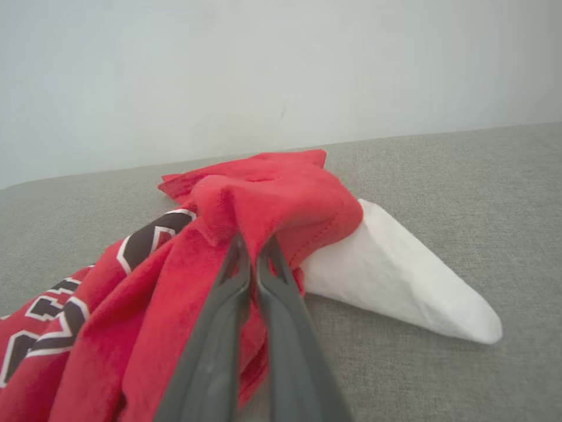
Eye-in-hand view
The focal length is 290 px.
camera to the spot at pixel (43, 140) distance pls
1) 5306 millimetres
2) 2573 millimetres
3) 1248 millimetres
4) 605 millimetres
4) 605 millimetres
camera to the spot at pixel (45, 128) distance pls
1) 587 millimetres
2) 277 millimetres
1) 587 millimetres
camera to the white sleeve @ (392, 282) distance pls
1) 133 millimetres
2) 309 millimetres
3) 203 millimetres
1) 133 millimetres
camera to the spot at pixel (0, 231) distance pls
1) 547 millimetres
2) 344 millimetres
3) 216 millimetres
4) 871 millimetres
2) 344 millimetres
